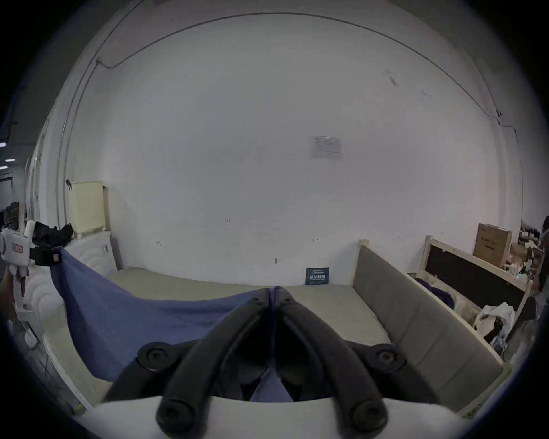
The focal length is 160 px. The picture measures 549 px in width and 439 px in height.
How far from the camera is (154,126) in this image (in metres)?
0.95

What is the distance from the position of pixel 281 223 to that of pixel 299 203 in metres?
0.18

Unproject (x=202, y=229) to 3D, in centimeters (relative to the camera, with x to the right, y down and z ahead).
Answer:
(-51.1, 6.7, 108.3)

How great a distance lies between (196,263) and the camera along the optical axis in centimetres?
112.3

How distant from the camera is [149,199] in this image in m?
1.06

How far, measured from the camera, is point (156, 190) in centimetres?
104.5

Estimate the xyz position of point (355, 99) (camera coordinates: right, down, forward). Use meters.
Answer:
(0.595, -0.882, 0.883)

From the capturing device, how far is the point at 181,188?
103.9 cm

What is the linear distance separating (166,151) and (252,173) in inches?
28.36

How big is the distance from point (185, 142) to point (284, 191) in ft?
2.66

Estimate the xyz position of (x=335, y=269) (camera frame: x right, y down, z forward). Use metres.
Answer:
(0.449, 0.367, 1.104)

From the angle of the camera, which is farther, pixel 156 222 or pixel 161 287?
pixel 156 222

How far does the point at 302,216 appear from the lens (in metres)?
1.05

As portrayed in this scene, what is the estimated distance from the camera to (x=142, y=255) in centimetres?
114.1

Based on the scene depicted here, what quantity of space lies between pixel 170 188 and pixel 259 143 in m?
0.73

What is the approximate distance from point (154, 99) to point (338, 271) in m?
2.11

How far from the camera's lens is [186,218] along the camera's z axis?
3.523 ft

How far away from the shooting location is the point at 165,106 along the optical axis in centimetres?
92.5

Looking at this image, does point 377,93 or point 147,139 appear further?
point 147,139

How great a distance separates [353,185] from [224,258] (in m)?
1.04
